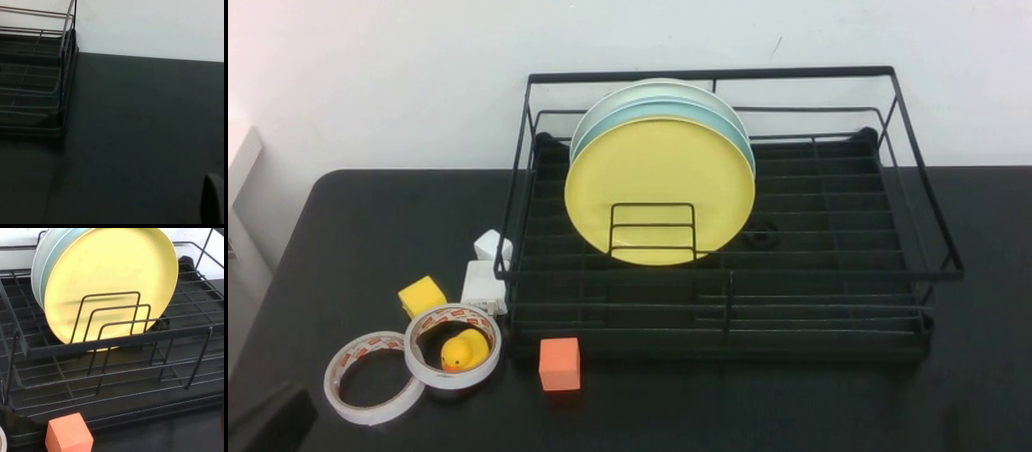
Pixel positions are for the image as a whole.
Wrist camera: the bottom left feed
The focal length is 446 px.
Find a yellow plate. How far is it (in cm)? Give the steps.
Position in the image: (110, 275)
Edges: (45, 301), (175, 255)
Span in the image = √((175 − 45)² + (301 − 255)²) = 138 px
True span ≈ 19.8 cm
Distance = focal length × true span / span in the image = 446 × 19.8 / 138 = 64.0 cm
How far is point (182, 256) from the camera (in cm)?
88.5
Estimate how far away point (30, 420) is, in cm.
50.0
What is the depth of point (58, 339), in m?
0.657
